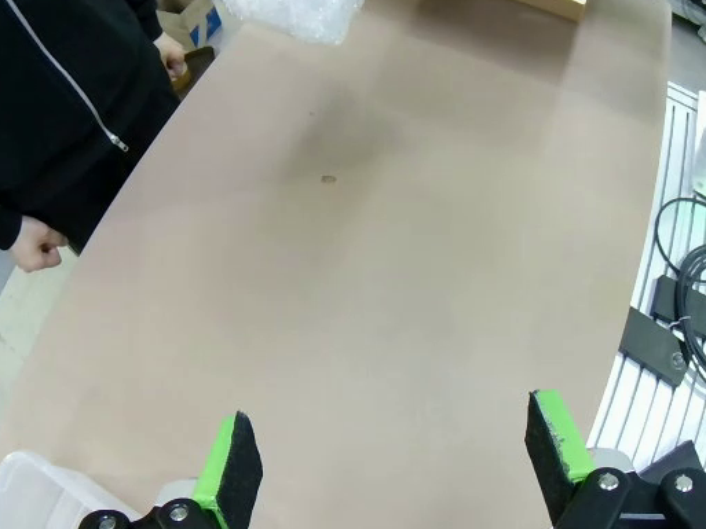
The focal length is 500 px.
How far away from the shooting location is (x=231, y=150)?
22.68 inches

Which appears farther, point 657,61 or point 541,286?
point 657,61

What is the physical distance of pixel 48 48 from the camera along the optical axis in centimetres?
49.4

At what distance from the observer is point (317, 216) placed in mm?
533

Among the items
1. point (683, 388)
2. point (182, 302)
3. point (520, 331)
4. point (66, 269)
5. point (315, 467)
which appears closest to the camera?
point (315, 467)

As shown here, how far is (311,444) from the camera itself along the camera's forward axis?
1.471 ft

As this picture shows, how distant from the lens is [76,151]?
59.8 cm

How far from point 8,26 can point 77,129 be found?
180 mm

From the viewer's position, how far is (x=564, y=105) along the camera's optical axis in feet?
1.843

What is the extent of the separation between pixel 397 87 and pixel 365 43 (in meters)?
0.091

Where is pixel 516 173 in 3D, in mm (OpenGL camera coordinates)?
(184, 103, -533)

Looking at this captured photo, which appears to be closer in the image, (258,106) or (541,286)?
(541,286)

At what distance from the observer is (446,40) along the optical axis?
2.012 feet

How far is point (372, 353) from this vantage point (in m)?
0.475

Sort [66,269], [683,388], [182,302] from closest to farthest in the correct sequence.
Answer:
[182,302], [683,388], [66,269]

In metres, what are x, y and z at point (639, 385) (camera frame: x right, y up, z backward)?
(0.378, -0.159, -0.569)

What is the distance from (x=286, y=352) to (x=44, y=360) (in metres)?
0.298

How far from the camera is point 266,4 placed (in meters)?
0.278

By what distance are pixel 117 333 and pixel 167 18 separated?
1.681 meters

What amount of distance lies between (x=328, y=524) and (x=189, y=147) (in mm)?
458

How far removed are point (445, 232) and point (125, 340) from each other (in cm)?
36.3

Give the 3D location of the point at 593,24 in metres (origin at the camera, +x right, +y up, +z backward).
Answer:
(0.351, 0.356, -0.612)

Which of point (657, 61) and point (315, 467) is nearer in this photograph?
point (315, 467)
